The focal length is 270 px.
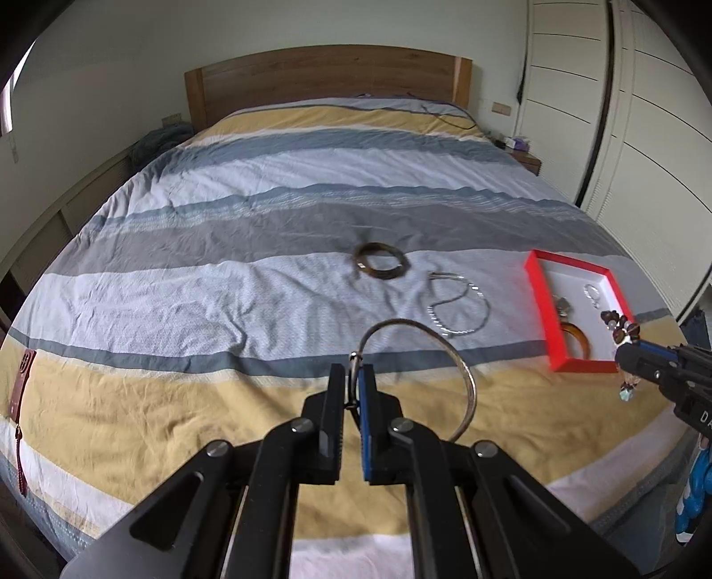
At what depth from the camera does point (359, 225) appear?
1.530 ft

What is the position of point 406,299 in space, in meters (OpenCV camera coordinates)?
(0.072, 0.000, 0.356)

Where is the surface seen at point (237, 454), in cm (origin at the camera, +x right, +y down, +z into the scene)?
(-3.2, 4.3, 6.2)

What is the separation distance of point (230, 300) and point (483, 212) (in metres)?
0.522

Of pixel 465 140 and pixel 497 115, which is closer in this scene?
pixel 465 140

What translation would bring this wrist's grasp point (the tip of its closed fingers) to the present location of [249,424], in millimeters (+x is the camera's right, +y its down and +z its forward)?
(-99, 87, 103)

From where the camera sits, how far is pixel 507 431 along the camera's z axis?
0.746 feet

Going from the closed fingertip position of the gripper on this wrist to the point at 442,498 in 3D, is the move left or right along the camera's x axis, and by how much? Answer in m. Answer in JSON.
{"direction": "right", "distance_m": 0.020}

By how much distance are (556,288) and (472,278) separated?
16.5cm

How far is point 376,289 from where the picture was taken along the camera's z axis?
36.5cm

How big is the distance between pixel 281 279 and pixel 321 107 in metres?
1.217

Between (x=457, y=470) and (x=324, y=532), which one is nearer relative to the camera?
(x=457, y=470)

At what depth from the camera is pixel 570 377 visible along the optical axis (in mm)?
261

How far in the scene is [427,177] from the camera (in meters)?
0.648

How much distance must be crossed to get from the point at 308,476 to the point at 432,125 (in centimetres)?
149.5

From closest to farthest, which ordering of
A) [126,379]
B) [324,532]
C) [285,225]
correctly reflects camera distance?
[324,532], [126,379], [285,225]

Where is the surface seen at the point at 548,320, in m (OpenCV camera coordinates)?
(0.271, 0.029, 0.306)

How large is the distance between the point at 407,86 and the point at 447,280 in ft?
5.363

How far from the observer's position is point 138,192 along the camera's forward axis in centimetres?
66.7

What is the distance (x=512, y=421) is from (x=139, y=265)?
633 mm

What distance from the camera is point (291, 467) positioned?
0.183 feet

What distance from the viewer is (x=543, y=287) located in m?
0.330

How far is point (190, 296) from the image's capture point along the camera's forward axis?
0.350 m

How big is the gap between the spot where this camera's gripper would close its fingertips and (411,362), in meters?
0.176

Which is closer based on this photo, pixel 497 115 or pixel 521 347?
pixel 521 347

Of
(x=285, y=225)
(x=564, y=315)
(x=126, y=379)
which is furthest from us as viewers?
(x=285, y=225)

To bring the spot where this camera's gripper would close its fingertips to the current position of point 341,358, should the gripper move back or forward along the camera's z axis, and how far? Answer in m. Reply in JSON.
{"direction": "forward", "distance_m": 0.160}
